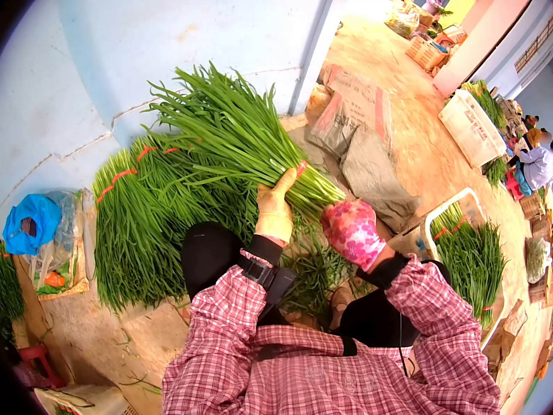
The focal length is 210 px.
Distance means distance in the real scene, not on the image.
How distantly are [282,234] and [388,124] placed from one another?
1.179m

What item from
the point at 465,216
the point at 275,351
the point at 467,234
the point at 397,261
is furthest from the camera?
the point at 465,216

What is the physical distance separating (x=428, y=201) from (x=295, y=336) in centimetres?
112.2

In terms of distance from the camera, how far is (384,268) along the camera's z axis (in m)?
0.301

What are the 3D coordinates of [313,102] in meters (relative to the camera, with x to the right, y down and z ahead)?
(0.188, -0.551, 1.016)

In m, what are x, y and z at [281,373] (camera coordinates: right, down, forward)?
(0.002, 0.237, 0.237)

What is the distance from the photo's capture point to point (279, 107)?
0.946 m

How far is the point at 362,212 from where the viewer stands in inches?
12.91

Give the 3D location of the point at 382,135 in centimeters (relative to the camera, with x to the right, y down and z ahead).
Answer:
(61.9, -42.2, 109.9)

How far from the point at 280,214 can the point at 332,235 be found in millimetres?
98

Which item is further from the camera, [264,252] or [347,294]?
[347,294]

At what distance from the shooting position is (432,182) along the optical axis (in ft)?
3.479

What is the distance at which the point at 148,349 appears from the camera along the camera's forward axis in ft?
1.808

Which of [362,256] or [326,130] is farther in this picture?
[326,130]

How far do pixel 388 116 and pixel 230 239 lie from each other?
1304 millimetres

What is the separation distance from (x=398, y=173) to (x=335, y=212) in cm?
90.1

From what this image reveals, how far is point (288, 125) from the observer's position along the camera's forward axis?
100.7 centimetres

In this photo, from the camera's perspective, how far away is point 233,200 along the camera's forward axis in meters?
0.712

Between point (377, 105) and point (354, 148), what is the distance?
612mm

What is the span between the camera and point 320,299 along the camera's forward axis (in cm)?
72.5

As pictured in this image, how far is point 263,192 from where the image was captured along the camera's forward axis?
41.2 centimetres

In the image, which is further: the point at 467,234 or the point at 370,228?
the point at 467,234

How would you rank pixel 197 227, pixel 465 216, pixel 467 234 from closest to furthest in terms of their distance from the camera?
pixel 197 227 < pixel 467 234 < pixel 465 216
